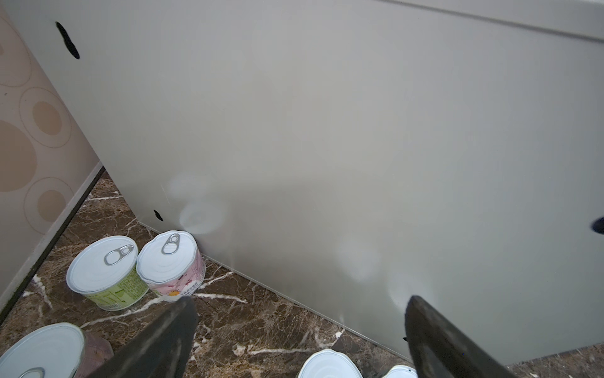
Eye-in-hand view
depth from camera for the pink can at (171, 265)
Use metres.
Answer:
0.287
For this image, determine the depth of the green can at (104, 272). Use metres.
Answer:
0.271
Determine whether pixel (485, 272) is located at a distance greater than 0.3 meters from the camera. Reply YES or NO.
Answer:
NO.
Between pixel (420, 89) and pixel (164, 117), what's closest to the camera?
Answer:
pixel (420, 89)
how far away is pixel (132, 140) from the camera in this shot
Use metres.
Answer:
0.227
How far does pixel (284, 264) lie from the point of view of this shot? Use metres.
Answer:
0.261
